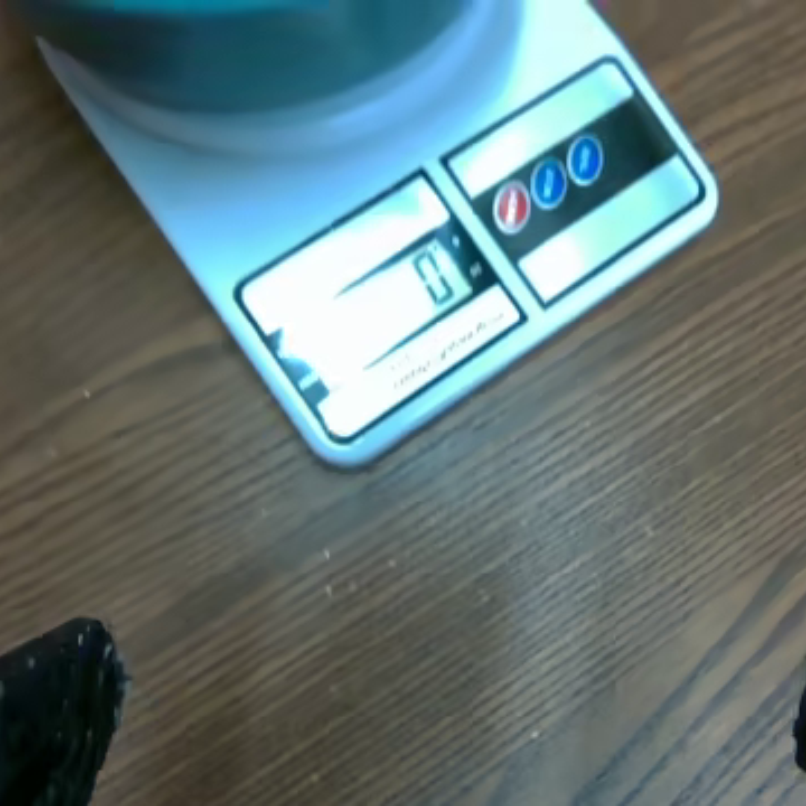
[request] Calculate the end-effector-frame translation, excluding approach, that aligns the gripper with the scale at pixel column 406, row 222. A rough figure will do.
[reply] left 20 mm / up 26 mm
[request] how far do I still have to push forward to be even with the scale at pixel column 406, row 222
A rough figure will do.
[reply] about 146 mm
